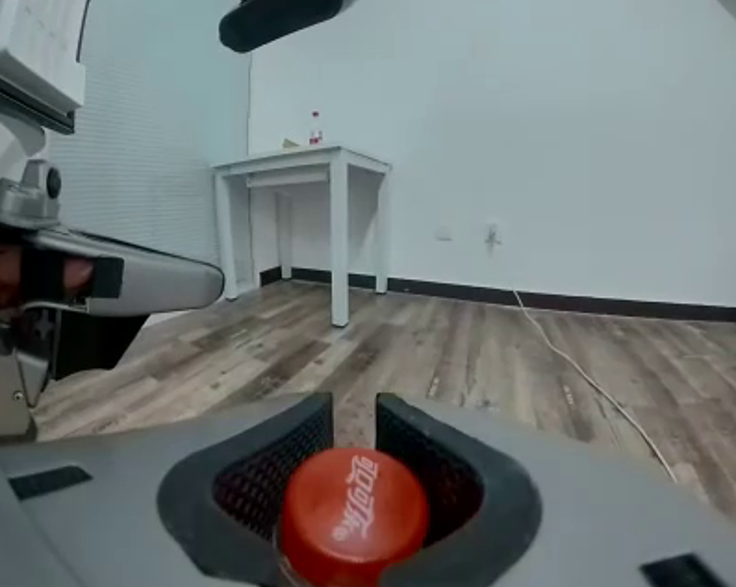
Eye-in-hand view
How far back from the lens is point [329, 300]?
Measured from the camera, point [329, 300] is 1.50 m away.
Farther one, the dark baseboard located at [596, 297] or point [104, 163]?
Of the dark baseboard located at [596, 297] and point [104, 163], the one sitting further away is the dark baseboard located at [596, 297].
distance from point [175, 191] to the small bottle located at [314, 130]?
The distance from point [175, 191] to the small bottle located at [314, 130] is 0.76 m.
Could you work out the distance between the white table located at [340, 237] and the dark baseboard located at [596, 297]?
distance from the white table located at [340, 237] to the dark baseboard located at [596, 297] is roughly 1.32 m
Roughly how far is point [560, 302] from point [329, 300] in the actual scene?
Measured in 3D, the distance from point [560, 302] to point [329, 300] is 1.23 m.
